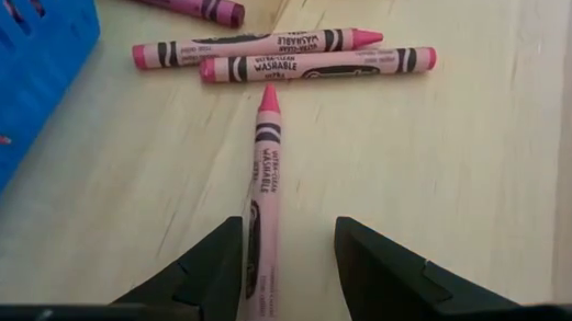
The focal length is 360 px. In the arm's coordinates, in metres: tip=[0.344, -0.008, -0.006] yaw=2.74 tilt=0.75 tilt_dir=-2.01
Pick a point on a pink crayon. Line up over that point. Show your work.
Pink crayon: at (262, 272)
Spot straight below the gripper: (291, 231)
Offset right in the image: about -0.010 m
Offset up in the image: about -0.013 m
Image right, in the arm's axes = (cos(yaw), sin(yaw)) = (cos(2.74), sin(2.74)) = (-0.920, 0.391)
Image up, in the arm's axes = (-sin(yaw), cos(yaw)) = (-0.391, -0.920)
Move = offset right * image right + offset up * image up = -0.010 * (-0.920, 0.391) + (-0.013) * (-0.391, -0.920) = (0.014, 0.008) m
Goal = tip + move = (0.344, -0.008) + (0.014, 0.008) = (0.358, 0.000) m
Length of the move = sqrt(0.014^2 + 0.008^2) = 0.016 m
Lined up before the move (within 0.02 m)? 0.016 < 0.02, so yes
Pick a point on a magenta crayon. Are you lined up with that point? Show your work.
Magenta crayon: at (163, 55)
Spot straight below the gripper: (291, 231)
Offset right in the image: about -0.046 m
Offset up in the image: about 0.062 m
Image right, in the arm's axes = (cos(yaw), sin(yaw)) = (cos(2.74), sin(2.74)) = (-0.920, 0.391)
Image up, in the arm's axes = (-sin(yaw), cos(yaw)) = (-0.391, -0.920)
Move = offset right * image right + offset up * image up = -0.046 * (-0.920, 0.391) + 0.062 * (-0.391, -0.920) = (0.018, -0.075) m
Goal = tip + move = (0.344, -0.008) + (0.018, -0.075) = (0.362, -0.083) m
Length of the move = sqrt(0.018^2 + (-0.075)^2) = 0.077 m
Lined up (within 0.02 m)? 0.077 >= 0.02, so no
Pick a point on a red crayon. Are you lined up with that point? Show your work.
Red crayon: at (369, 61)
Spot straight below the gripper: (291, 231)
Offset right in the image: about 0.028 m
Offset up in the image: about 0.059 m
Image right, in the arm's axes = (cos(yaw), sin(yaw)) = (cos(2.74), sin(2.74)) = (-0.920, 0.391)
Image up, in the arm's axes = (-sin(yaw), cos(yaw)) = (-0.391, -0.920)
Move = offset right * image right + offset up * image up = 0.028 * (-0.920, 0.391) + 0.059 * (-0.391, -0.920) = (-0.049, -0.043) m
Goal = tip + move = (0.344, -0.008) + (-0.049, -0.043) = (0.295, -0.051) m
Length of the move = sqrt((-0.049)^2 + (-0.043)^2) = 0.065 m
Lined up (within 0.02 m)? 0.065 >= 0.02, so no
